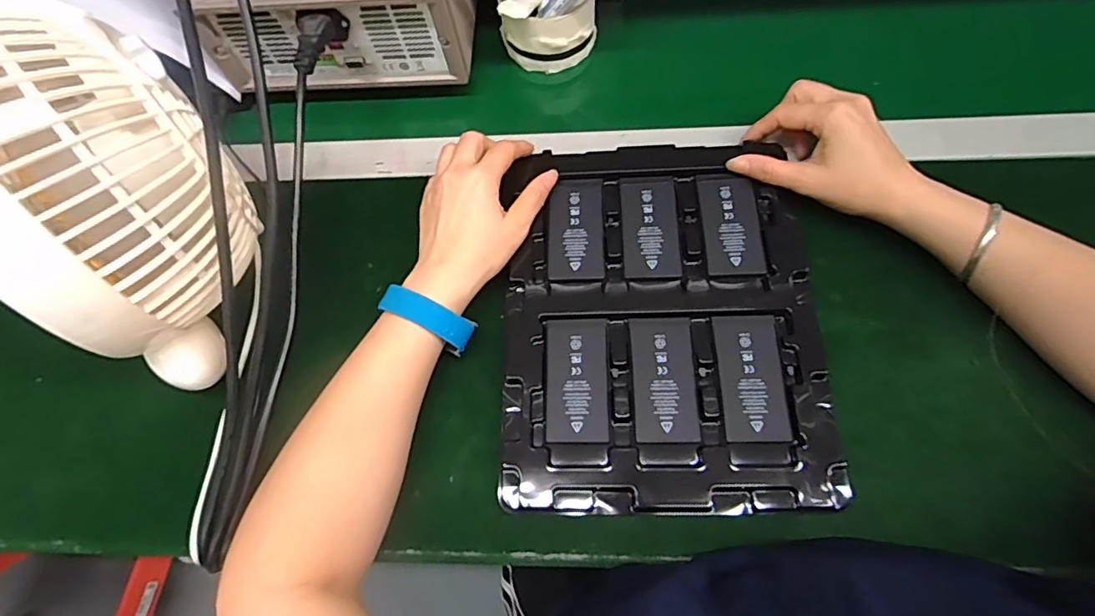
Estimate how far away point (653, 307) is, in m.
0.376
